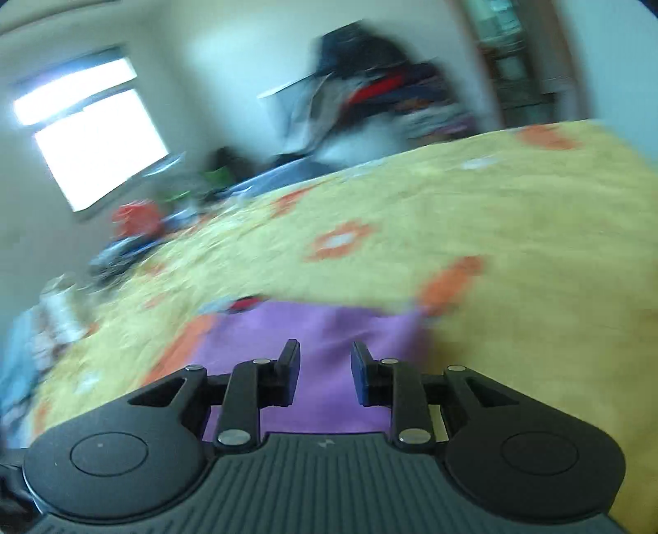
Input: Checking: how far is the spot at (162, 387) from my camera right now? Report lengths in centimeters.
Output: I'd estimate 8 cm.
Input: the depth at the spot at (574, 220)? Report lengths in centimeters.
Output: Around 24 cm.
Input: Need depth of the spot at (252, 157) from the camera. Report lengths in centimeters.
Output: The spot at (252, 157) sits about 295 cm away.
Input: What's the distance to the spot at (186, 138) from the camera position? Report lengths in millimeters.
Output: The depth is 2682 mm.
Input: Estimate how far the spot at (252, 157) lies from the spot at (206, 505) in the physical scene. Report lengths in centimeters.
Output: That's roughly 327 cm.
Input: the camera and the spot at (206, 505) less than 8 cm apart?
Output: Yes.
